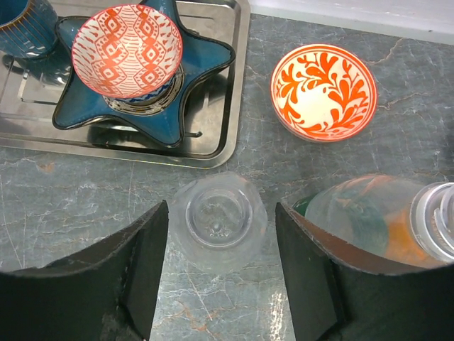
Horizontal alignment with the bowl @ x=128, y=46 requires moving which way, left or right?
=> Left
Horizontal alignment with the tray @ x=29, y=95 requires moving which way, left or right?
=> Left
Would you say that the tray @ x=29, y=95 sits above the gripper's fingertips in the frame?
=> Yes
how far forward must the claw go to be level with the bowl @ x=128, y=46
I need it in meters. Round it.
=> About 0.25 metres
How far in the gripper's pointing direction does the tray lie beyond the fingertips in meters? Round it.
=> About 0.22 metres
